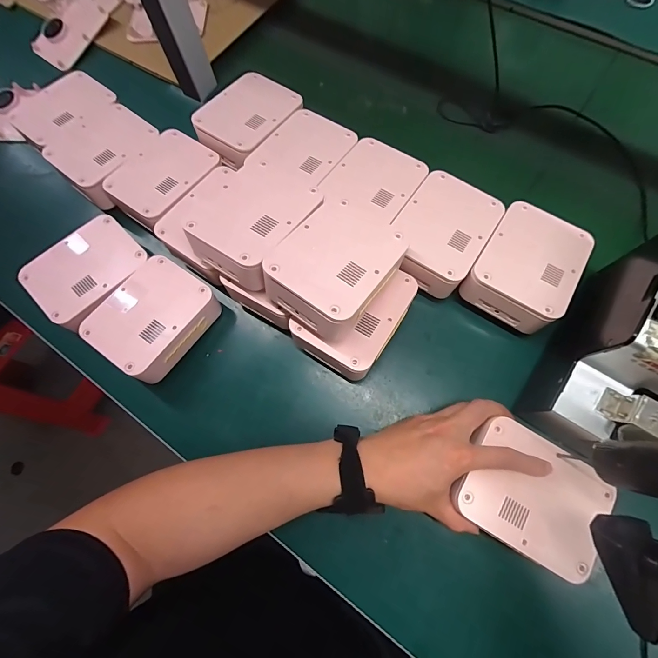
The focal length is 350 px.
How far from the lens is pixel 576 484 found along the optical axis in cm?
31.0

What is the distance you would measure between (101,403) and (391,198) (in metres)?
1.09

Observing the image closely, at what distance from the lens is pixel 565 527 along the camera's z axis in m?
0.30

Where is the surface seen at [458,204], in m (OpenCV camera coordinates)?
(0.149, -0.144, 0.397)

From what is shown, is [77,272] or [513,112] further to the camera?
[513,112]

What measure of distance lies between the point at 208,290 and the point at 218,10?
524mm

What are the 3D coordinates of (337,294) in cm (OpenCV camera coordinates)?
(0.8, -3.1, 30.6)

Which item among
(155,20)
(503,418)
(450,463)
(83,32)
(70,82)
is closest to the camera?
(450,463)

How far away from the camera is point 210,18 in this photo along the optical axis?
573mm

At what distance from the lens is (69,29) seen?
0.57 meters

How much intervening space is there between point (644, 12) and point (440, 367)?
670mm

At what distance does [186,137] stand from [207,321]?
0.25 meters

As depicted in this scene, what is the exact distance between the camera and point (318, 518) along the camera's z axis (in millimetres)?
355

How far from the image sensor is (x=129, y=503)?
293mm

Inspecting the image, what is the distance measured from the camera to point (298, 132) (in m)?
0.44

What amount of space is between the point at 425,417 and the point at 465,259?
0.564ft

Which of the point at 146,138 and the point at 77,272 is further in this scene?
the point at 146,138

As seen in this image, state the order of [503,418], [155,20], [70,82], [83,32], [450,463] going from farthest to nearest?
[83,32]
[70,82]
[155,20]
[503,418]
[450,463]

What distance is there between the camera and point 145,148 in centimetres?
45.7

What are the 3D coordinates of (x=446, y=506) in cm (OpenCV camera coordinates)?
(10.5, 16.0, 31.1)

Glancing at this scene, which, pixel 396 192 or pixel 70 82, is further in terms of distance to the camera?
pixel 70 82

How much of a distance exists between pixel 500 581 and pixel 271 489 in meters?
0.26

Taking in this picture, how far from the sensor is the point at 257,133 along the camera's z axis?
43.7cm
